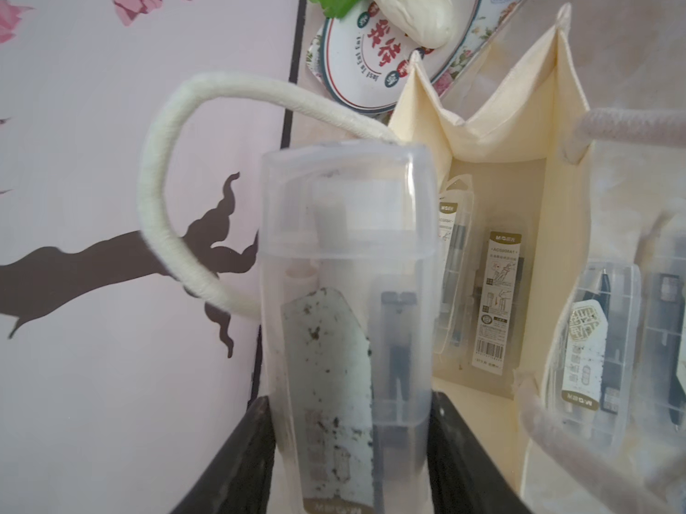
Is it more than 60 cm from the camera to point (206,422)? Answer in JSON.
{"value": false}

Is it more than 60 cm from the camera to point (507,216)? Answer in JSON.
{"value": false}

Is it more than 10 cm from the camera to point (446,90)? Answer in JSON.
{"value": true}

